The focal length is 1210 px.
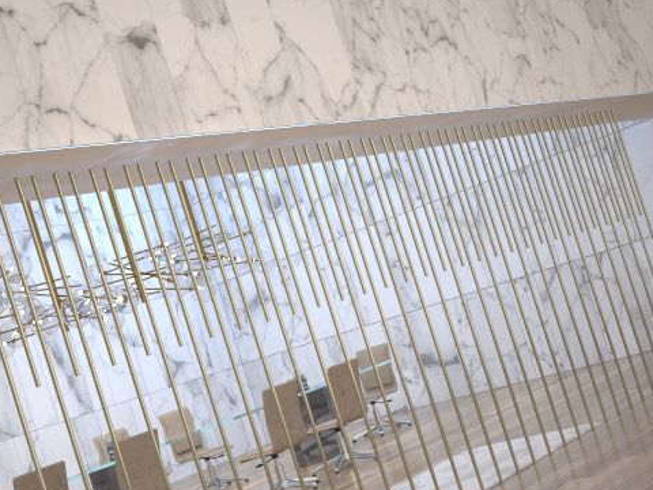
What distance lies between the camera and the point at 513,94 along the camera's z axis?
30.0 feet

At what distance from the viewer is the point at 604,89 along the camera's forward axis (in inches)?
410

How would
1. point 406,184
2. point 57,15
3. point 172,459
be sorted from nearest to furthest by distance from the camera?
point 57,15
point 406,184
point 172,459

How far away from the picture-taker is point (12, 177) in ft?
19.3

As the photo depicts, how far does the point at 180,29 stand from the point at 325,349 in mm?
10775

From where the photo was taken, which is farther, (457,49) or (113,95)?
(457,49)

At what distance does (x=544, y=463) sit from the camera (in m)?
8.37

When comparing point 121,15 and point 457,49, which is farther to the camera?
point 457,49

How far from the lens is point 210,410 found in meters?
17.1

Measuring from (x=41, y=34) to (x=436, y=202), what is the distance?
10237 millimetres

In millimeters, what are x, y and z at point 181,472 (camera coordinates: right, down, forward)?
(-1985, 3124, 16304)

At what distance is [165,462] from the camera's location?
1614 centimetres

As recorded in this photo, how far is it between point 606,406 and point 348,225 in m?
6.54

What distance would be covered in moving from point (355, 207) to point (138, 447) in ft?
24.3

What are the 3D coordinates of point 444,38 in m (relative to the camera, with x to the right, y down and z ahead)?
(0.81, -1.43, 8.59)

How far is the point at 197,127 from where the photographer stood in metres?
6.34

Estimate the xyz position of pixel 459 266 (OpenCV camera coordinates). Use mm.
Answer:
(1672, 276, 15462)

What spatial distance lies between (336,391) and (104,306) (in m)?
2.46

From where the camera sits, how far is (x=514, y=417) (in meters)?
11.6

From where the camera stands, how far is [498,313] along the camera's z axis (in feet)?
49.9

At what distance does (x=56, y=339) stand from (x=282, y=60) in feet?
30.0

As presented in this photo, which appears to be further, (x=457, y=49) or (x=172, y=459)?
(x=172, y=459)

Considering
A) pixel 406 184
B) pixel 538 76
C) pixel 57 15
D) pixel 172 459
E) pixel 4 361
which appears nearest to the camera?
pixel 4 361
